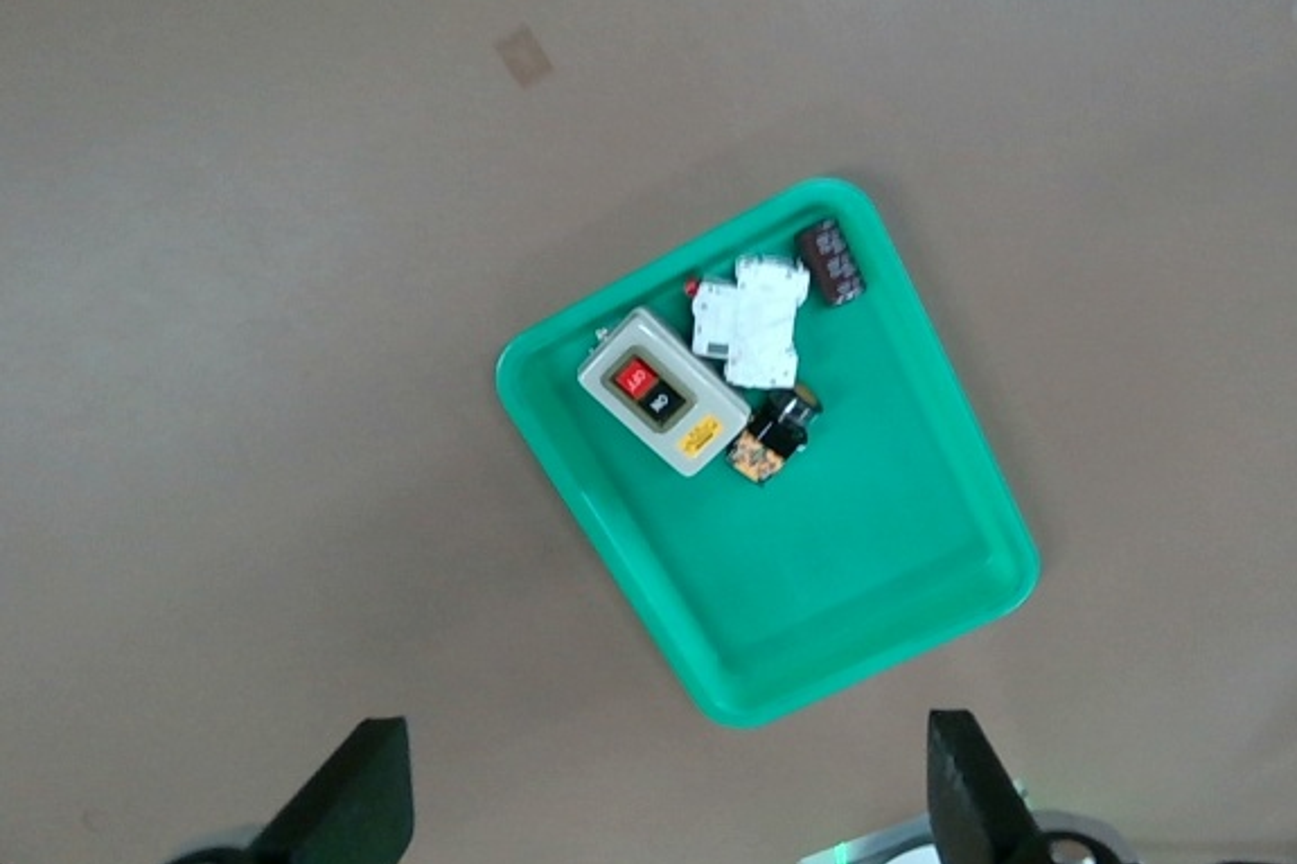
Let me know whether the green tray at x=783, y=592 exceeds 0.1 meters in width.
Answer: yes
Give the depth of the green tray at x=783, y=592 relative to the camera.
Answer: about 63.7 centimeters
